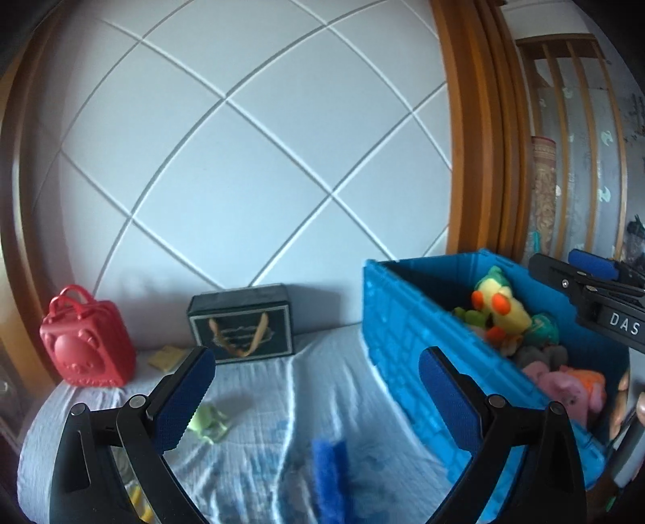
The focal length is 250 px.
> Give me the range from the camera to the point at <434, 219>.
The z-distance from the camera to the point at <434, 219> is 83.8 cm.
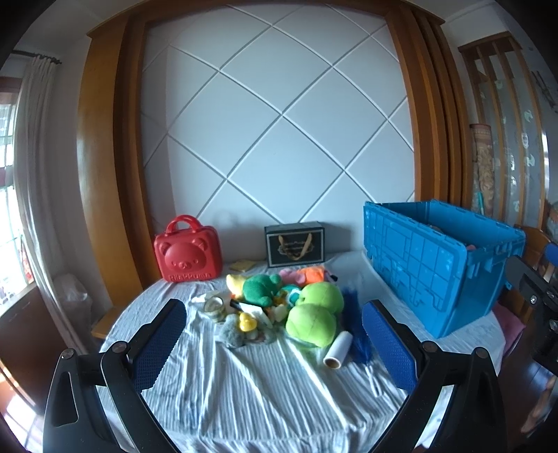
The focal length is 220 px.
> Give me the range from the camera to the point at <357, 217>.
The z-distance from the camera to the point at <357, 217> is 112.0 cm.
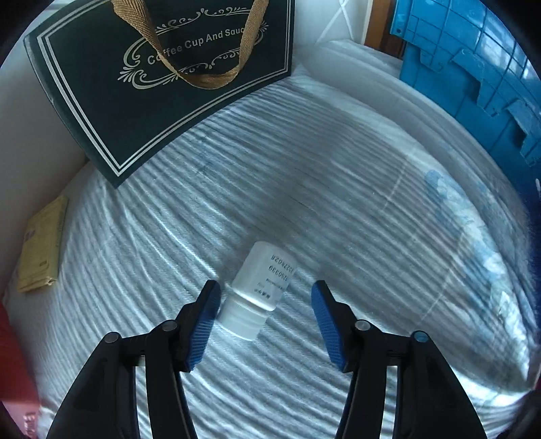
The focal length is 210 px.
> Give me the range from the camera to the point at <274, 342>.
The z-distance from the camera to the point at <274, 342> is 11.1 cm.
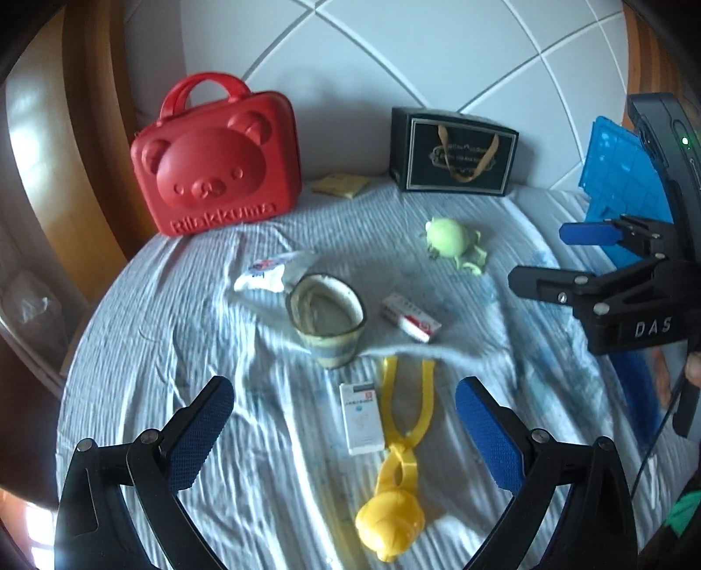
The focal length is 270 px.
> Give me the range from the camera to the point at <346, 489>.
The z-distance from the camera to the point at <346, 489> is 19.1 cm.
